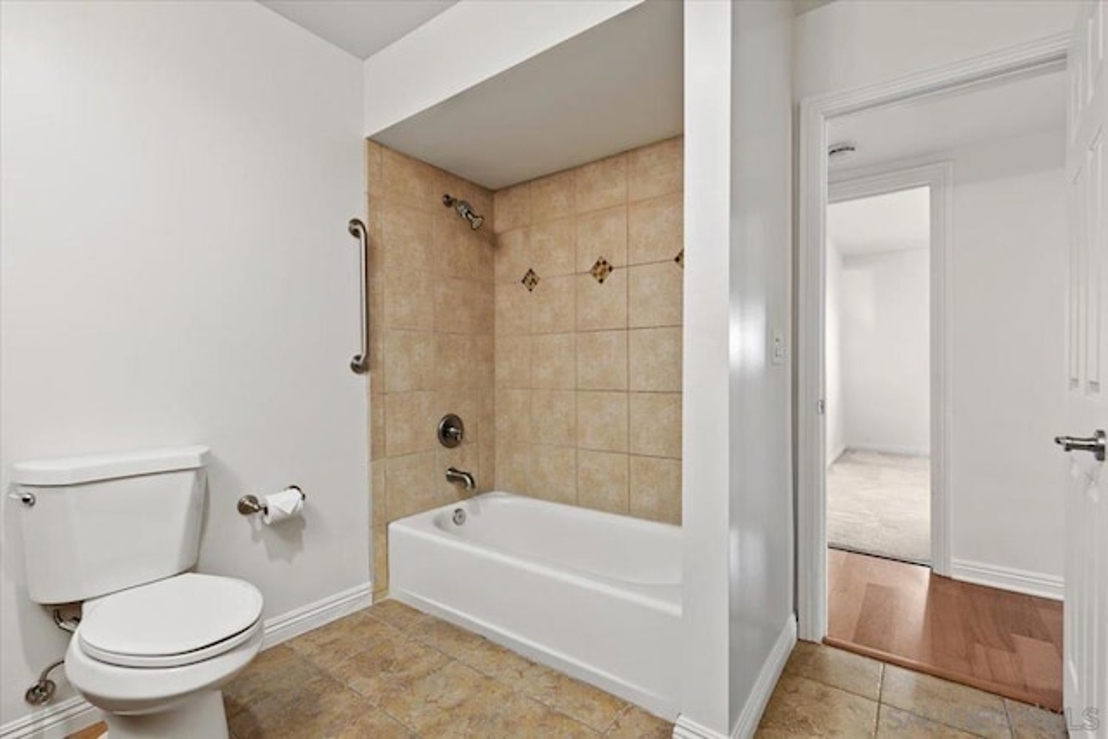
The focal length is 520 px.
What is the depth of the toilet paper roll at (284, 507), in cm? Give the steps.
Edges: (258, 511), (305, 495)
Physical size: about 18.1 cm
Size in the image = sqrt((305 - 258)^2 + (511 - 495)^2) = 50 px
Depth = focal length * physical size / size in the image = 520 * 18.1 / 50 = 188.2 cm
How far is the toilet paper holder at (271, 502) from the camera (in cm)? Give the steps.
Edges: (238, 512), (305, 497)
Physical size: about 24.7 cm
Size in the image = sqrt((305 - 238)^2 + (512 - 497)^2) = 69 px
Depth = focal length * physical size / size in the image = 520 * 24.7 / 69 = 186.1 cm
